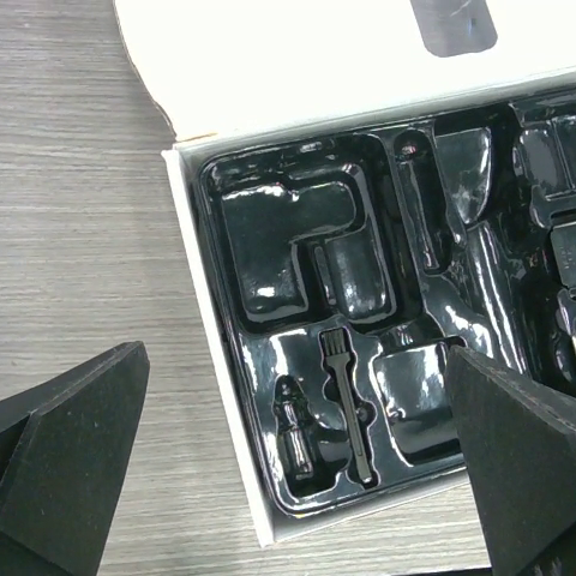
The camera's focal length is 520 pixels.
Identify whether the box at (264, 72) is left or right of the gripper in the image.
left
Along the approach direction, how far must the gripper still advance to reach the box in cm?
17.6
